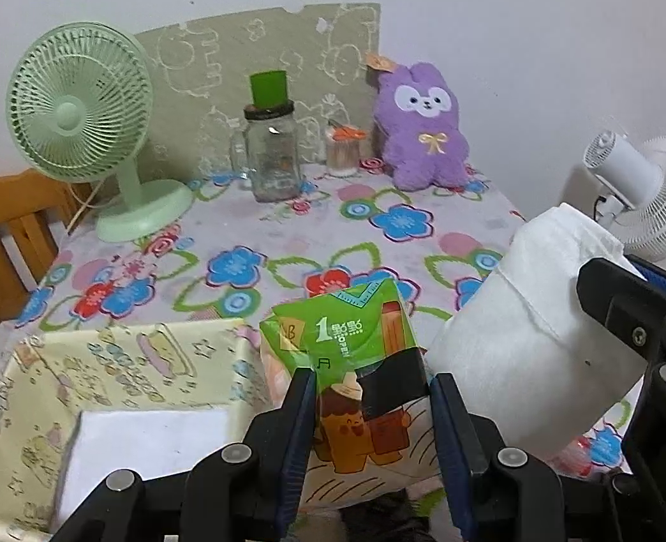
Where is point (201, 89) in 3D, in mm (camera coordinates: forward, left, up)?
(588, 227, 305)

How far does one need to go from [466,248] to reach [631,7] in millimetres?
718

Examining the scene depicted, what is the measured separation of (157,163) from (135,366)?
513 millimetres

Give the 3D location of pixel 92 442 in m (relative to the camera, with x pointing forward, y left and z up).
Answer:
(0.262, 0.206, -0.141)

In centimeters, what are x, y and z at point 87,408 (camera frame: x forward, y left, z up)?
(28.0, 21.8, -11.7)

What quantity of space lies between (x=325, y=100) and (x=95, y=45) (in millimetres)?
395

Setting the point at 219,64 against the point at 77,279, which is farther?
the point at 219,64

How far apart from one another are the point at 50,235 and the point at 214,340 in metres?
0.698

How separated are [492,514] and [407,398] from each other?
5.7 cm

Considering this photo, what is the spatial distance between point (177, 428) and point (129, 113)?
36.2 cm

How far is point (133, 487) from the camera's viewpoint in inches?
2.55

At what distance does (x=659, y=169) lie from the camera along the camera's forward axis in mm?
558

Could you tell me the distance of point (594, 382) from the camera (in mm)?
106

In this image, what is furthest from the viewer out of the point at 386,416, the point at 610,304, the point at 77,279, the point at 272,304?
the point at 77,279

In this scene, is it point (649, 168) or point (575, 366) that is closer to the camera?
point (575, 366)

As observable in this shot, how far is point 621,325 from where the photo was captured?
0.281ft

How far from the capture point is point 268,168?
538mm

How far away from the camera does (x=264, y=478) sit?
0.072m

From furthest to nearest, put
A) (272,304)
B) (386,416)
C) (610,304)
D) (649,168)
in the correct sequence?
(649,168) > (272,304) > (386,416) > (610,304)

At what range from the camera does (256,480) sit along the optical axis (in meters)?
0.074

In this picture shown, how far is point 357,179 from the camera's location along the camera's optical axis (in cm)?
62.1

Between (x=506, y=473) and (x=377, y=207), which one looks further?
(x=377, y=207)

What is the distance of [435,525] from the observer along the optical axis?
0.699ft
